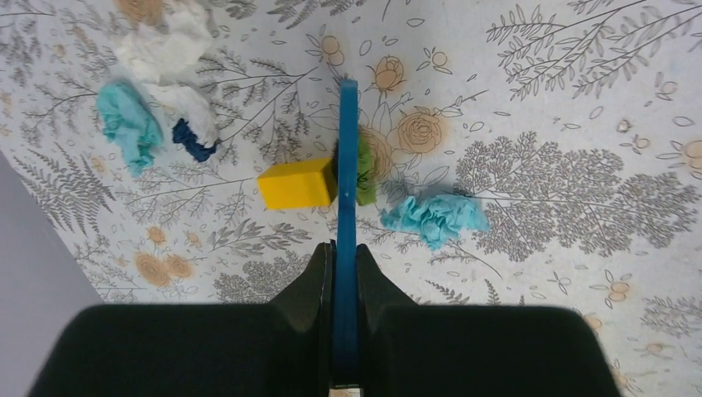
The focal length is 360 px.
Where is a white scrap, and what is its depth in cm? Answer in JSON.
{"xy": [165, 50], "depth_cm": 22.4}
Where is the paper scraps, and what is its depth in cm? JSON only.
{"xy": [435, 217], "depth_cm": 22.8}
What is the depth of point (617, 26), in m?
0.166
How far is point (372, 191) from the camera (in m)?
0.244
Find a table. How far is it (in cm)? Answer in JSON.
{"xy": [563, 99], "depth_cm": 18.7}
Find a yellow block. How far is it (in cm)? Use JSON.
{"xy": [296, 184], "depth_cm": 23.4}
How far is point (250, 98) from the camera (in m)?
0.242
